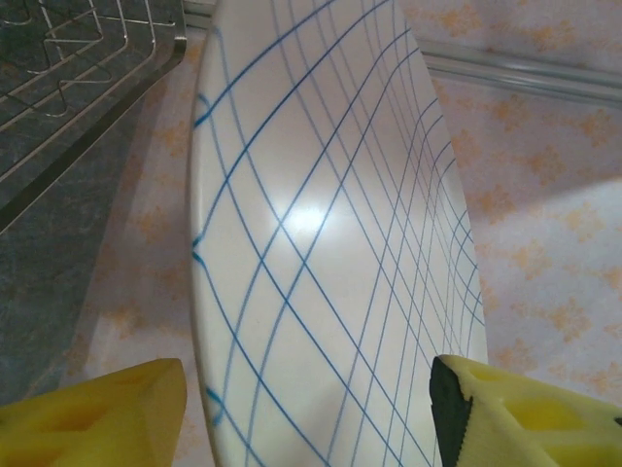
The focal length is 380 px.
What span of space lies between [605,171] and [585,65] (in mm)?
152

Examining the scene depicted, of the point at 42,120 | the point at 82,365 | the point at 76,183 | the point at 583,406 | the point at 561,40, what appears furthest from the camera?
the point at 82,365

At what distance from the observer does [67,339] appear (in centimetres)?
49.3

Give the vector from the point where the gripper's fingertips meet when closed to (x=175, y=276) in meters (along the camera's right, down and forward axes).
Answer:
(-0.197, 0.029, 0.478)

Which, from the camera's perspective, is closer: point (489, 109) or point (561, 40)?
point (561, 40)

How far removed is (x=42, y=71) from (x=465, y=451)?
0.454 m

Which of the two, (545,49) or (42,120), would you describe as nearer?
(42,120)

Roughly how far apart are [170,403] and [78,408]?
0.058 ft

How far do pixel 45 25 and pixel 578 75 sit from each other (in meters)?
0.657

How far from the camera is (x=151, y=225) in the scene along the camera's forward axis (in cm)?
58.4

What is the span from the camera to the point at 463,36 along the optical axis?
53.2 centimetres

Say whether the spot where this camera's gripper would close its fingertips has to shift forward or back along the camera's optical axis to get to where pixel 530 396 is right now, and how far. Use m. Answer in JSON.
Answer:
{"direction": "back", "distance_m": 0.024}

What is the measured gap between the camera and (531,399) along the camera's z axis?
0.070m

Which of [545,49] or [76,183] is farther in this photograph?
[545,49]

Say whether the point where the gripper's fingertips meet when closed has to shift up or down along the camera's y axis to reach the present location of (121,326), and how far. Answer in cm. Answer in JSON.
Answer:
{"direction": "down", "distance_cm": 10.2}

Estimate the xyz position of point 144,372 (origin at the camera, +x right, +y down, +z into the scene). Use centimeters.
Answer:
(-3.6, 3.0, 8.4)

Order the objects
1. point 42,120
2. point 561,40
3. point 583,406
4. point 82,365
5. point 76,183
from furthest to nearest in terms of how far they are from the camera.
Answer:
point 82,365
point 561,40
point 76,183
point 42,120
point 583,406

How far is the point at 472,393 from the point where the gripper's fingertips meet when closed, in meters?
0.038

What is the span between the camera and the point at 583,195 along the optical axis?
0.545 meters

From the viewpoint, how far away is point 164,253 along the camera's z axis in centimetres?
57.7

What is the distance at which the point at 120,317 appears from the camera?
1.866 ft

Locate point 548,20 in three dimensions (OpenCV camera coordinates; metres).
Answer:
(0.303, -0.267, 0.474)

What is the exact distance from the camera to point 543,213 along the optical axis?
21.49 inches

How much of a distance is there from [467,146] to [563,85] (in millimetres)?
155

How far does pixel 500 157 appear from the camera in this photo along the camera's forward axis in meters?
0.561

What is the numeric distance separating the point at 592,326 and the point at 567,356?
0.055m

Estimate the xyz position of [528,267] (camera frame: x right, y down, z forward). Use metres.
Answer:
(0.315, 0.046, 0.538)
